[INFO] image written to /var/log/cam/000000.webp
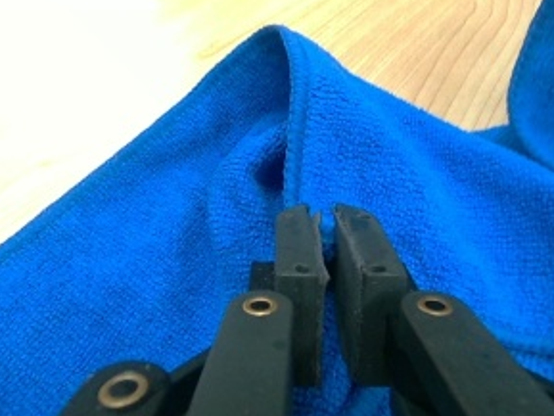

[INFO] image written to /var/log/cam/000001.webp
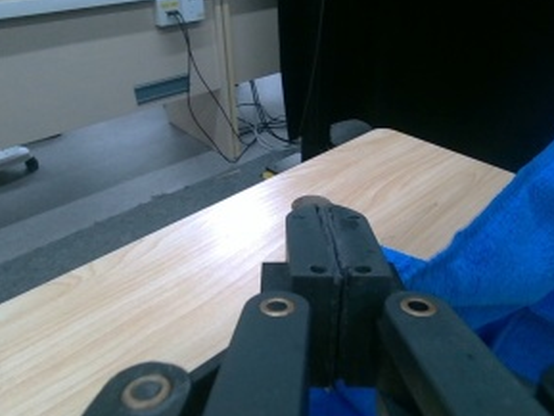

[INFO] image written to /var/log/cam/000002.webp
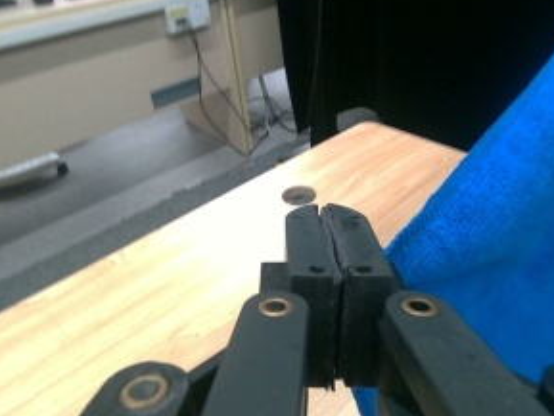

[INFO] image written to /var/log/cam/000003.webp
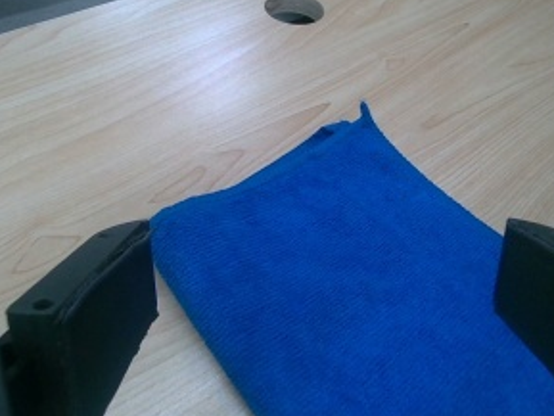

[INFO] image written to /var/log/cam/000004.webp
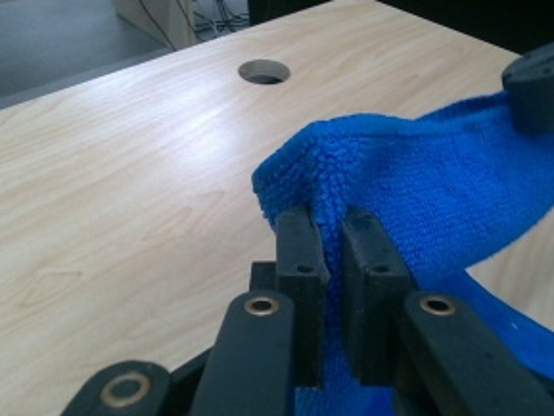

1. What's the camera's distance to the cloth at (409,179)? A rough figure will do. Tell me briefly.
Roughly 12 centimeters from the viewpoint.
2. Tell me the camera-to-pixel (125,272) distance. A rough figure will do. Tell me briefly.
The depth is 23 centimeters.
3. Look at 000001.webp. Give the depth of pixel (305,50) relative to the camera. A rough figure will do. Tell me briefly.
It's about 144 centimeters away.
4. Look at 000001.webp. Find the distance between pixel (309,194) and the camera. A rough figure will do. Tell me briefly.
Close to 52 centimeters.
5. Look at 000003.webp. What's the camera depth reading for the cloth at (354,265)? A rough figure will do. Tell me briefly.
Approximately 20 centimeters.
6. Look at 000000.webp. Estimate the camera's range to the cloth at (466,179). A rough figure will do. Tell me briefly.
Roughly 12 centimeters from the viewpoint.
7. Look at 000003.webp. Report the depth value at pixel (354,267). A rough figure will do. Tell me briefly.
Maybe 20 centimeters.
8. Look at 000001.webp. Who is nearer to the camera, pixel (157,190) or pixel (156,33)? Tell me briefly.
I'd say pixel (156,33).
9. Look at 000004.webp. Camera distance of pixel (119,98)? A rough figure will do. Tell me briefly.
Roughly 35 centimeters.
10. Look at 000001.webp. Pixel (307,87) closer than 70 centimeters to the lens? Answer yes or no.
No.
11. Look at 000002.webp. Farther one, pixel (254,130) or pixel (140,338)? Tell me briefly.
Pixel (254,130) lies farther out.
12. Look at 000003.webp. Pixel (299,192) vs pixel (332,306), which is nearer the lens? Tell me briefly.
Pixel (332,306), I think.
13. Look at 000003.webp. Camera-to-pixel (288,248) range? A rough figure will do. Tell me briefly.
Roughly 20 centimeters from the viewpoint.
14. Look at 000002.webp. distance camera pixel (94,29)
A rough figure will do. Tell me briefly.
134 centimeters, roughly.
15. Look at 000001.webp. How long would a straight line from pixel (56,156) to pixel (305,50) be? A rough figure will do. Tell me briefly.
About 120 centimeters apart.
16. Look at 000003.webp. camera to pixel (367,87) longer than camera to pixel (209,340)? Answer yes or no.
Yes.
